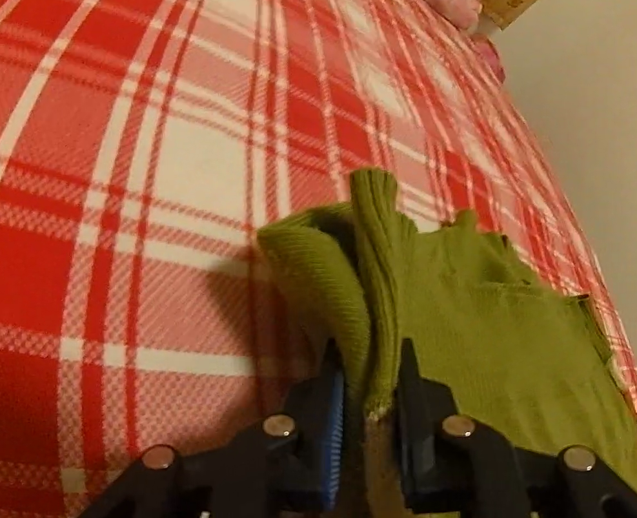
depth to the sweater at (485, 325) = 21 cm
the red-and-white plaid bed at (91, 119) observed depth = 13 cm
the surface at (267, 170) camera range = 19 cm
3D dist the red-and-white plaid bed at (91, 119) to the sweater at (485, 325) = 22 cm
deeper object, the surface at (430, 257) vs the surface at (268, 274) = the surface at (430, 257)
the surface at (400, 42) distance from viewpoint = 47 cm
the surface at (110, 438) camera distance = 9 cm
